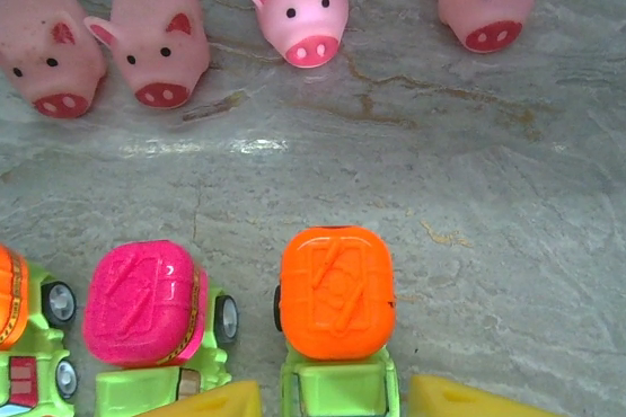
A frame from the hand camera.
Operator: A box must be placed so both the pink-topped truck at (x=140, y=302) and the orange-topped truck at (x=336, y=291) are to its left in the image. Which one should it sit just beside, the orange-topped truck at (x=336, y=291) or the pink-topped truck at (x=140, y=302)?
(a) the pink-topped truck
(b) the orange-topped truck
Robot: b
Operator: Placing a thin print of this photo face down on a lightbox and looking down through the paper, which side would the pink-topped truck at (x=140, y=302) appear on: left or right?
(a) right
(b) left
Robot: a
